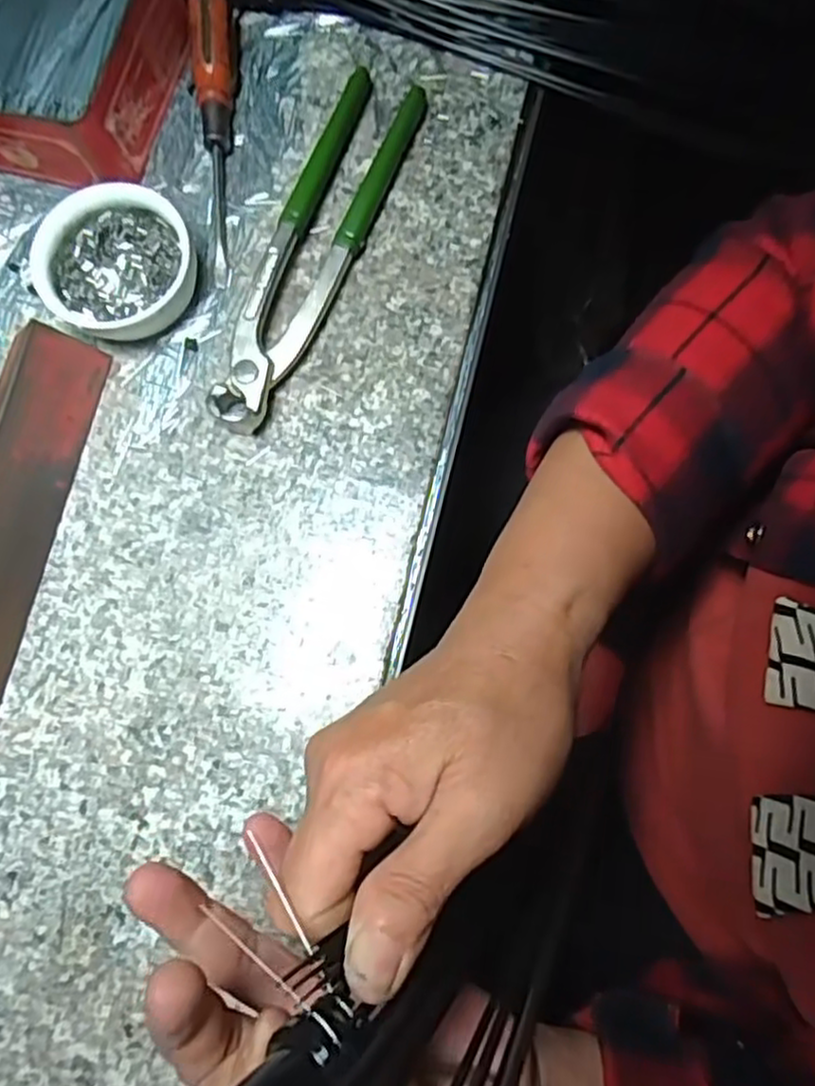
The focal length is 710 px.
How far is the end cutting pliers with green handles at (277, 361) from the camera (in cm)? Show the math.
Endpoints: (411, 86), (238, 434)
True span: about 19.0 cm
Apparent span = sqrt((411 - 238)^2 + (434 - 86)^2) = 389 px
Distance from the camera = focal length * true span / apparent span = 710 * 19.0 / 389 = 34.7 cm
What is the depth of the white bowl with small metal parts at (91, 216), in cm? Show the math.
Endpoints: (28, 263), (197, 263)
True span: about 8.1 cm
Apparent span = 197 - 28 = 169 px
Distance from the camera = focal length * true span / apparent span = 710 * 8.1 / 169 = 34.0 cm
